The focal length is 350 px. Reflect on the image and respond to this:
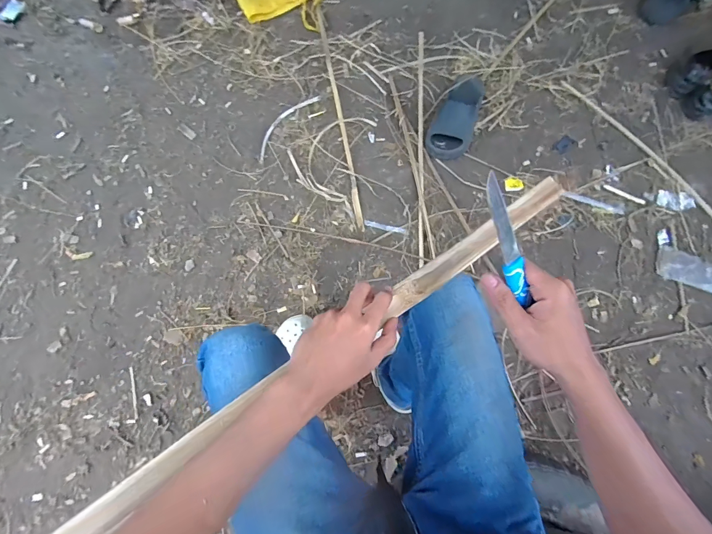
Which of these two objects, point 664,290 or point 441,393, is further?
point 664,290

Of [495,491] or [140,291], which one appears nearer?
[495,491]

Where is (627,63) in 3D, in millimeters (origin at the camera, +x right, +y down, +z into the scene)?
(816, -613, 1049)

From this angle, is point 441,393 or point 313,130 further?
point 313,130

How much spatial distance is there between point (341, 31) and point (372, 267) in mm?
828

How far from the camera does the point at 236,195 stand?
3.291 ft

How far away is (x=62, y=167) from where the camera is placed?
1.018m

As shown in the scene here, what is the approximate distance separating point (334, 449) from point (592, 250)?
875 millimetres

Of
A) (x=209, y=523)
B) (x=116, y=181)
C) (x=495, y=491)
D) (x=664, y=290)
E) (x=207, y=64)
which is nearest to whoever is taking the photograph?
(x=209, y=523)

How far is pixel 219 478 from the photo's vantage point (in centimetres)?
28.8

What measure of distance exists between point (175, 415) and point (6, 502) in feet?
1.259

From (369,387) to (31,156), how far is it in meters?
1.174

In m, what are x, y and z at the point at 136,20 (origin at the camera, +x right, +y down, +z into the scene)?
(-0.758, -0.852, 1.197)

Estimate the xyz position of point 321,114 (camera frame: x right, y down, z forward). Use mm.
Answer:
(-108, -477, 1085)

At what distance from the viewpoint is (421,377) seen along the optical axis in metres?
0.461

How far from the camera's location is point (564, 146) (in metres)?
1.016

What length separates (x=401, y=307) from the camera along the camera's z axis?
0.401 metres

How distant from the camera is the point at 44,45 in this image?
3.826 ft

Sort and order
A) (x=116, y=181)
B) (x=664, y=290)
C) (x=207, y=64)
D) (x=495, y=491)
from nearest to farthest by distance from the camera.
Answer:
1. (x=495, y=491)
2. (x=664, y=290)
3. (x=116, y=181)
4. (x=207, y=64)

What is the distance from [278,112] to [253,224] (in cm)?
37.6

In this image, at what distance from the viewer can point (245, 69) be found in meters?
1.123

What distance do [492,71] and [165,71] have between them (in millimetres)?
1044

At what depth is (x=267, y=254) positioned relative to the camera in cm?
95.2
